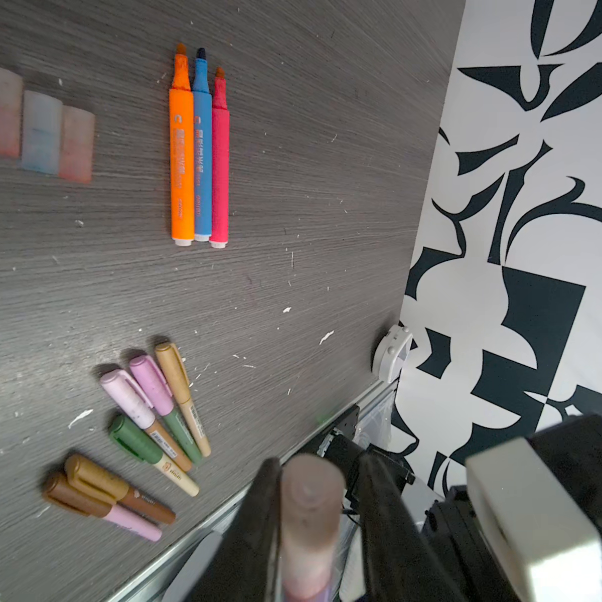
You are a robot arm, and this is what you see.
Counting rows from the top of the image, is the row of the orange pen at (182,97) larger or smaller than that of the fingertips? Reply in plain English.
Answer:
The row number is smaller for the orange pen at (182,97).
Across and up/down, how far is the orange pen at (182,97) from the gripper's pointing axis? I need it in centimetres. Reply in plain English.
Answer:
The alignment correction needed for the orange pen at (182,97) in the gripper's own frame is 8.9 cm left and 9.4 cm up.
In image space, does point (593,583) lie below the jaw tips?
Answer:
Yes.
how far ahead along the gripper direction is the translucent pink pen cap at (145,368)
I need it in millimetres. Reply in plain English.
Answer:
The axial distance from the jaws to the translucent pink pen cap at (145,368) is 141 mm.
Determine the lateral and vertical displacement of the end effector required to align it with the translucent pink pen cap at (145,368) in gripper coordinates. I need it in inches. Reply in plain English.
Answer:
To line the gripper up with the translucent pink pen cap at (145,368) in its own frame, it should move 5.1 in left and 3.0 in down.
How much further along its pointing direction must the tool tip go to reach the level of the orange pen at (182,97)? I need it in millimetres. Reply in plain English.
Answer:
In the pointing direction, the distance still to close between the jaws and the orange pen at (182,97) is 193 mm.
